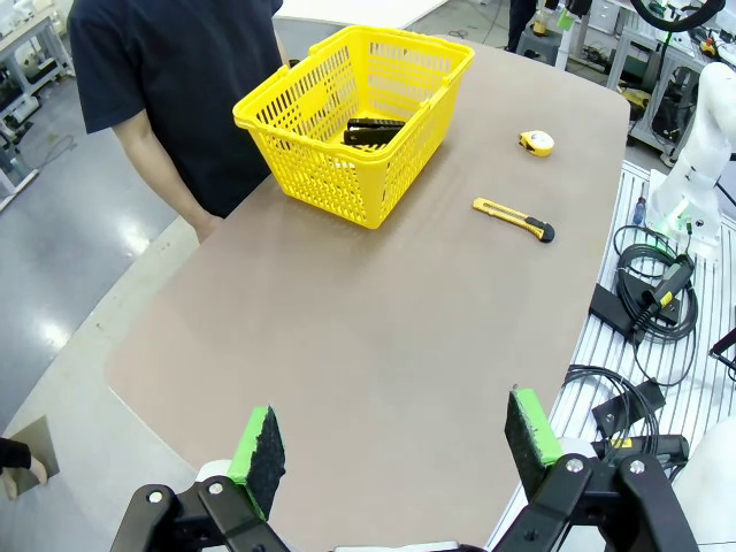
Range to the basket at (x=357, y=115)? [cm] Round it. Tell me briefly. The basket at (x=357, y=115) is at a depth of 81 cm.
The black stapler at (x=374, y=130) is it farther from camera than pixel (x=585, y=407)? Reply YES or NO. YES
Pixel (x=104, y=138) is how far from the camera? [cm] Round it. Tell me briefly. In this image, the depth of pixel (x=104, y=138) is roughly 249 cm.
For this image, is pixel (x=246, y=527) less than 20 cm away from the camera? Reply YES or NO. YES
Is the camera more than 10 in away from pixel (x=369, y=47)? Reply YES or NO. YES
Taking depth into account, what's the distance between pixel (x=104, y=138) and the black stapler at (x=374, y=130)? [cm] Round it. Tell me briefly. The distance separating pixel (x=104, y=138) and the black stapler at (x=374, y=130) is roughly 269 cm.
